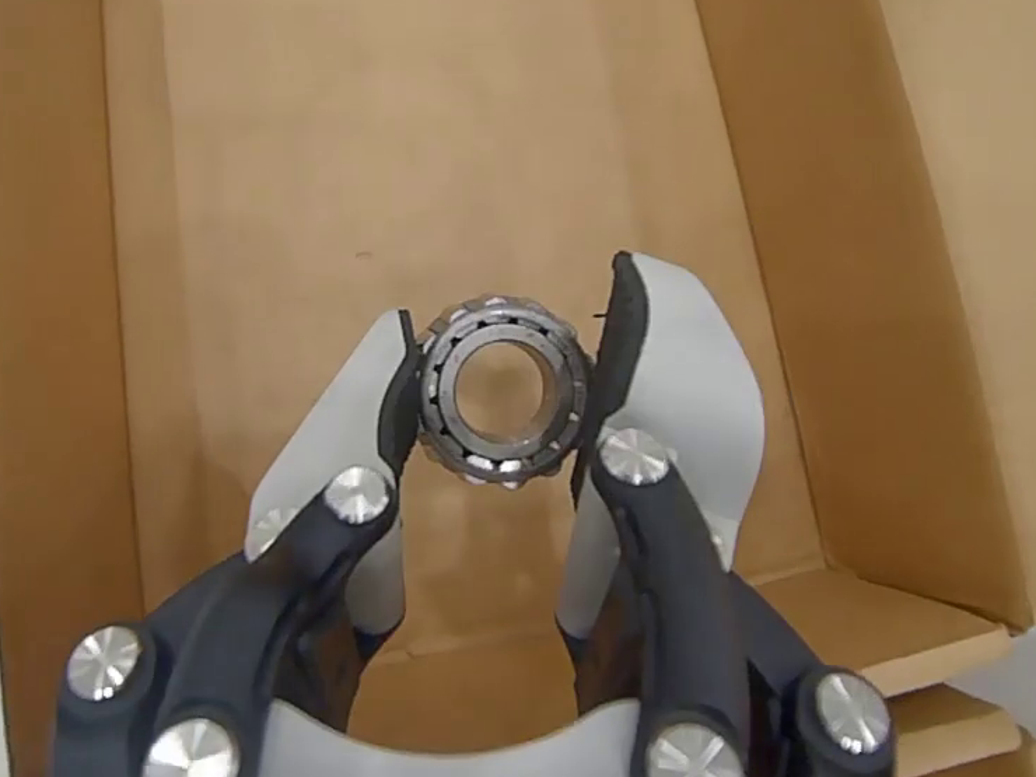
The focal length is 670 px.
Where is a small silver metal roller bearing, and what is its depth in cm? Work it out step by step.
Location: (486, 322)
Endpoints: (499, 481), (510, 298)
Apparent size = √((510 - 499)² + (481 - 298)²) = 183 px
Actual size ≈ 3.3 cm
Depth = focal length × actual size / apparent size = 670 × 3.3 / 183 = 12.1 cm
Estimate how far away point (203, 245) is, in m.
0.206
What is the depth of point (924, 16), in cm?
15.5
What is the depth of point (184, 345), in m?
0.200
